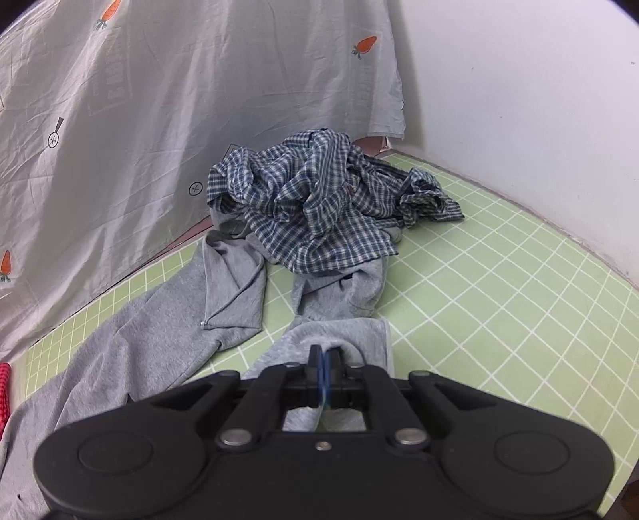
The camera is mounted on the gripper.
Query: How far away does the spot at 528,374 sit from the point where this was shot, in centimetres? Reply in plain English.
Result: The z-distance from the camera to the spot at 528,374 is 23.5 centimetres.
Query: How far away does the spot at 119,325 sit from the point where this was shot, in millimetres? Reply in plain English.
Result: From the lens, the spot at 119,325 is about 365 millimetres away.
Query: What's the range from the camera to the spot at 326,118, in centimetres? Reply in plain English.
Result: From the viewpoint of this photo, the spot at 326,118 is 52.0 centimetres away.
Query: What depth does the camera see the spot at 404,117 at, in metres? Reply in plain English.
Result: The distance from the camera to the spot at 404,117 is 0.551 metres.
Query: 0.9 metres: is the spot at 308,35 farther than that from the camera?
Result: no
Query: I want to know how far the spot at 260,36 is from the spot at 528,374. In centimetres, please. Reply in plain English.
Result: The actual distance between the spot at 260,36 and the spot at 528,374 is close to 59.4 centimetres.
